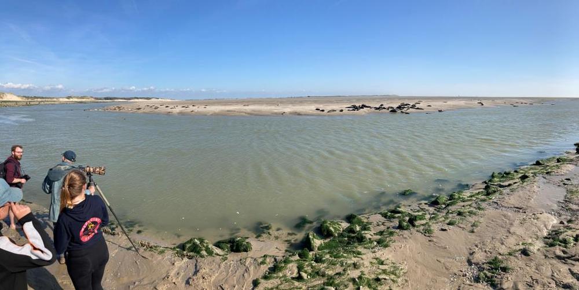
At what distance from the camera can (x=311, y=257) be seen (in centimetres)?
616

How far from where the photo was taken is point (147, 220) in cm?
849

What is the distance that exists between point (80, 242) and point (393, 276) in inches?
204

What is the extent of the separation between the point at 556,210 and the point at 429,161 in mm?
6699

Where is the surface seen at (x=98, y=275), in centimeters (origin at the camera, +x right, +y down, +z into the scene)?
(-267, 183, 395)

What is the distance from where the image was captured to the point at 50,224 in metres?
7.79

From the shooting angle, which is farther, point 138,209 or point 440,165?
point 440,165

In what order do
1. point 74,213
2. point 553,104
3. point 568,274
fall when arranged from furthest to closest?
point 553,104 > point 568,274 > point 74,213

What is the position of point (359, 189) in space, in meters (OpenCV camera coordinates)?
(2.70, 1.72, 10.93)

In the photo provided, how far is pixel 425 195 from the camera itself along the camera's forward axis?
1046 centimetres

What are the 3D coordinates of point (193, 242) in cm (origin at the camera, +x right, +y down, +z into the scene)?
(-228, 231, 668)

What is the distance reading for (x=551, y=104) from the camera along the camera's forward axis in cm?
7162

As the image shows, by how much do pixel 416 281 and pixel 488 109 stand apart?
192 feet

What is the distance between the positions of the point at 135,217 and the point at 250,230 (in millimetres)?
3621

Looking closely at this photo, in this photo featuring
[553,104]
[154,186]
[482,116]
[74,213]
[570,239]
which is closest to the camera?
[74,213]

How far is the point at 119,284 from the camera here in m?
5.35

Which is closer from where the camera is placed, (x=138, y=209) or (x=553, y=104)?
(x=138, y=209)

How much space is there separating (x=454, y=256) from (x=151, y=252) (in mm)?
6654

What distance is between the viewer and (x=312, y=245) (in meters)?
6.77

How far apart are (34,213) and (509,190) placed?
1531cm

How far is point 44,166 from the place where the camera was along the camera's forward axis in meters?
13.7

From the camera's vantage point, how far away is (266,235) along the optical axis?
25.4 ft

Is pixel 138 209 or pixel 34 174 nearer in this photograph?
pixel 138 209
